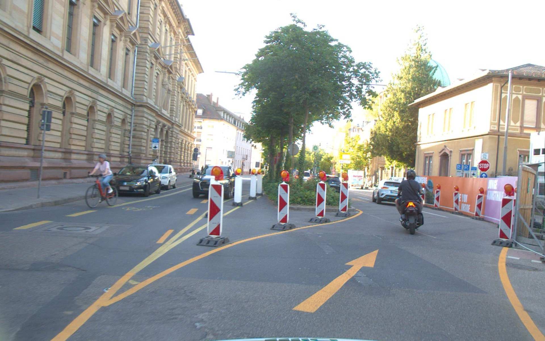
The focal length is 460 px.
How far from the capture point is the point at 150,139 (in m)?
38.2

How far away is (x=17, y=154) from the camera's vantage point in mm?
19268

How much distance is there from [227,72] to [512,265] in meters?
29.2

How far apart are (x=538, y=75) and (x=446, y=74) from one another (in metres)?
44.7

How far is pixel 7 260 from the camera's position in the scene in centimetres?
688

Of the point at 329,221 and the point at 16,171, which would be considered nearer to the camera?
the point at 329,221

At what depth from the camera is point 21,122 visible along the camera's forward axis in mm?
18257

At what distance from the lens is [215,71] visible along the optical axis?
115 ft

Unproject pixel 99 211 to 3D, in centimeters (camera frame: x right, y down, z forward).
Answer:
(-551, 131, 1425)

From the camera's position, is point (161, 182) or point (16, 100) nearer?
point (16, 100)

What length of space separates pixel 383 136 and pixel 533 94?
1946 centimetres

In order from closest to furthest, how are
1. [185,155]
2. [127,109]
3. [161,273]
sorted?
[161,273]
[127,109]
[185,155]

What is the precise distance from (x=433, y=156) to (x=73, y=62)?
123ft

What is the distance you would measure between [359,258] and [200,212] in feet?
26.6

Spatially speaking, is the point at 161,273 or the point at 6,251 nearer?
the point at 161,273

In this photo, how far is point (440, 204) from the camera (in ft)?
94.5

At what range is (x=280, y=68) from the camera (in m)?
19.2

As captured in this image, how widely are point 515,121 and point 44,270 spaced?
3922 cm

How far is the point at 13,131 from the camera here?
1824 centimetres

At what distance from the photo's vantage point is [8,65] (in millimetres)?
17149

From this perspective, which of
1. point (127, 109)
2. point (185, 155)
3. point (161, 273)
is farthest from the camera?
point (185, 155)

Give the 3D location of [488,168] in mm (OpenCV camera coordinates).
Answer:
(15803, 23, 34265)

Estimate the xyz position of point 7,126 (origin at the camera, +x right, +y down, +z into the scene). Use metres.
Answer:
(-10.25, -1.50, 17.44)
